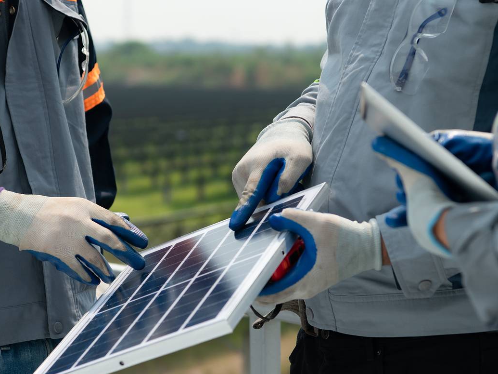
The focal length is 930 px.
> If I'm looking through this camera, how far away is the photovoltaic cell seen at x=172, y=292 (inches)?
42
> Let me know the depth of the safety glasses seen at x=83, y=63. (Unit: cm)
137
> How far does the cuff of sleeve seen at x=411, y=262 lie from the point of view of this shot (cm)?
110
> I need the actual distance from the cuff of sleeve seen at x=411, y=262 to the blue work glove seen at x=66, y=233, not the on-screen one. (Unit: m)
0.43
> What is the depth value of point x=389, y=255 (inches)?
43
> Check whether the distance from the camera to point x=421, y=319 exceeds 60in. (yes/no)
no
